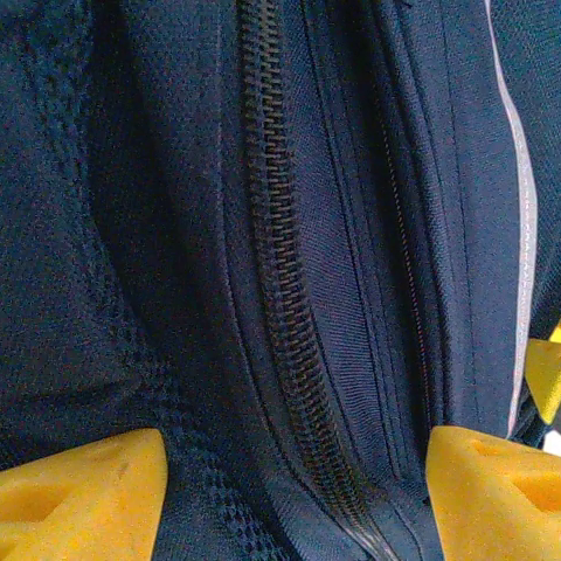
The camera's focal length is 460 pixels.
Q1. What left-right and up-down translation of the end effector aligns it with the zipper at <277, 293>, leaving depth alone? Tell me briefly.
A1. Approximately 4 mm left and 30 mm up.

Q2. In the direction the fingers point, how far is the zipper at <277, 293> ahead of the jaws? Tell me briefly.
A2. 12 mm in the pointing direction.

